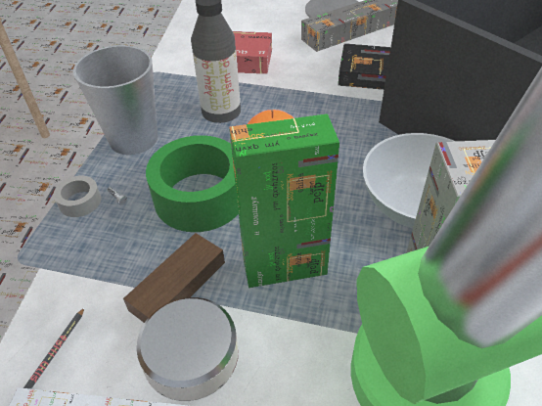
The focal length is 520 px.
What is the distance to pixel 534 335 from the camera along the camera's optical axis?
333mm

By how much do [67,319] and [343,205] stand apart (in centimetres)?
31.0

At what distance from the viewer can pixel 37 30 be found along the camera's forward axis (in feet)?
7.365

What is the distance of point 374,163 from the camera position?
589mm

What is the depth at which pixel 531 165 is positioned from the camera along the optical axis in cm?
20.4

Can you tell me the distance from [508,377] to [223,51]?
456mm

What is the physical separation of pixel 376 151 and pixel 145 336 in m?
0.315

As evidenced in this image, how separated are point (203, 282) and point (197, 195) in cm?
9.0

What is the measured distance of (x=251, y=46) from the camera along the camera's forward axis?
77.3 centimetres

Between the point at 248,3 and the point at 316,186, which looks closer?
the point at 316,186

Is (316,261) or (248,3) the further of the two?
(248,3)

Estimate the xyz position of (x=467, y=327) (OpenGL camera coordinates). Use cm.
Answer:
(11.5, -7.3, -30.4)

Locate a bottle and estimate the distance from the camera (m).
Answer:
(215, 62), 0.632 m

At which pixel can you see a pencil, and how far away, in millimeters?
(46, 360), 466 millimeters

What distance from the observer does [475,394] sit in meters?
0.405

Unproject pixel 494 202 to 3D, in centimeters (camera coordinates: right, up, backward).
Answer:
(10.0, 0.0, -23.2)

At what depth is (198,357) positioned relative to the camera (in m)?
0.434

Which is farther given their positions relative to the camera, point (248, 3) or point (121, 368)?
point (248, 3)

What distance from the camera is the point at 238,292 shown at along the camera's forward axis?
51.7 centimetres

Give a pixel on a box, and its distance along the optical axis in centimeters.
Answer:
(363, 66), 73.8 centimeters
